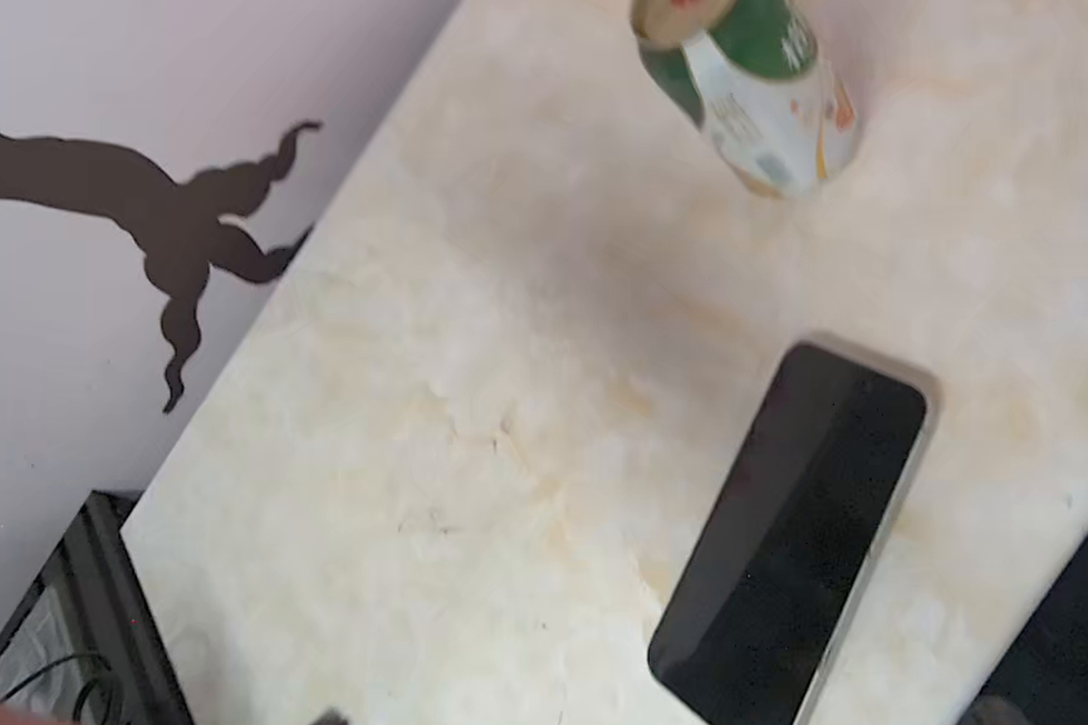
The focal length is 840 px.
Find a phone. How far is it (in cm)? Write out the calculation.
Pixel: (751, 620)
Edge pixels: (707, 518), (859, 584)
Apparent span = √((859 - 707)² + (584 - 518)²) = 166 px
Physical span ≈ 6.9 cm
Depth = focal length · physical span / apparent span = 840 · 6.9 / 166 = 34.9 cm
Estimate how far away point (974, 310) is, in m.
0.343
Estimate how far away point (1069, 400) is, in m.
0.309
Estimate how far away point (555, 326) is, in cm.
47.0
